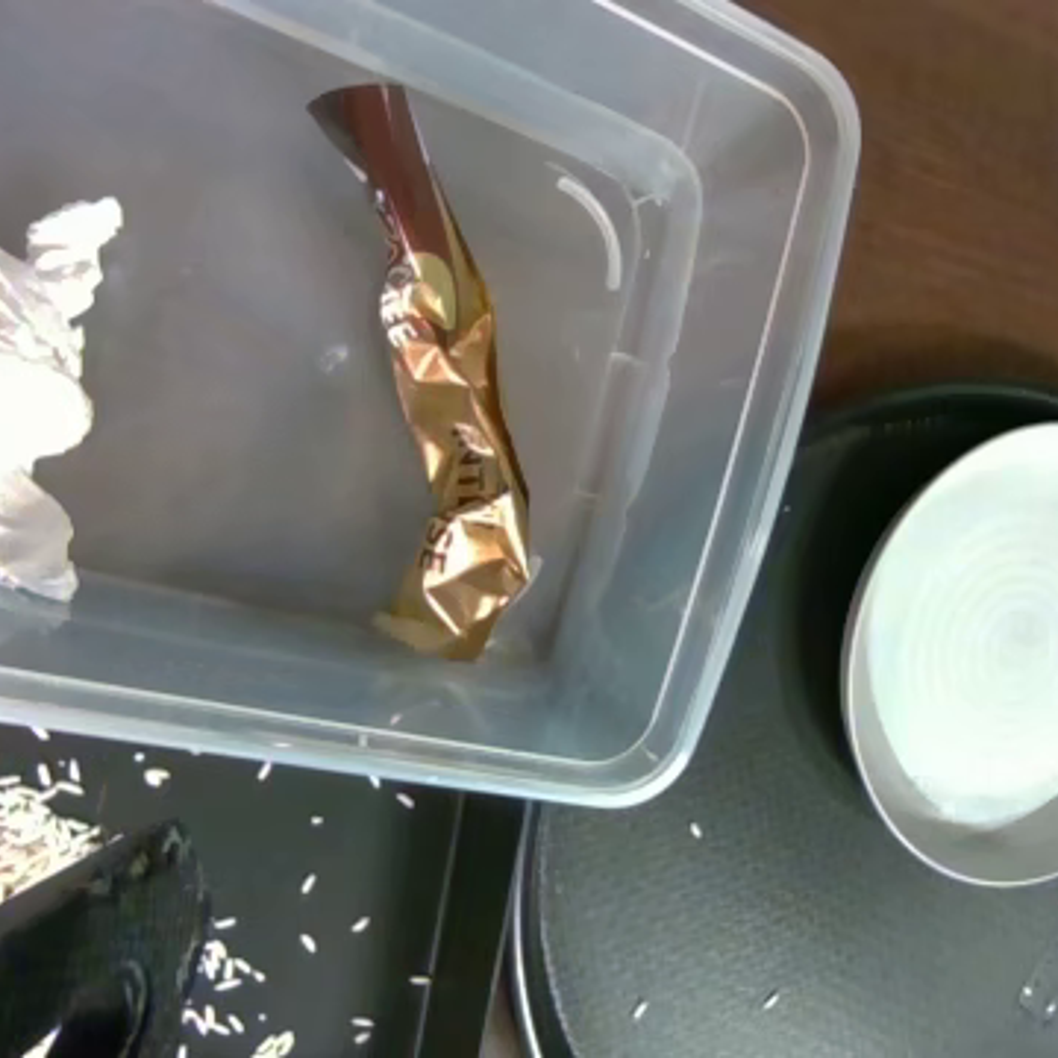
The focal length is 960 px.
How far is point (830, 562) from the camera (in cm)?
35.9
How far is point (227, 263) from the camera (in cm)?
27.3
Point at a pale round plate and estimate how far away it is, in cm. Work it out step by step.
Location: (1030, 650)
Edges: (1030, 427), (1030, 883)
Size in the image = 883 - 427 = 456 px
Actual size ≈ 18.8 cm
Depth = focal length * actual size / size in the image = 960 * 18.8 / 456 = 39.6 cm
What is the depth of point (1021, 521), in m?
0.389
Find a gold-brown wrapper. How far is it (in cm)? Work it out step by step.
Location: (468, 577)
Edges: (391, 85), (464, 657)
Size in the image = sqrt((464 - 391)^2 + (657 - 85)^2) = 577 px
Actual size ≈ 15.7 cm
Depth = focal length * actual size / size in the image = 960 * 15.7 / 577 = 26.1 cm
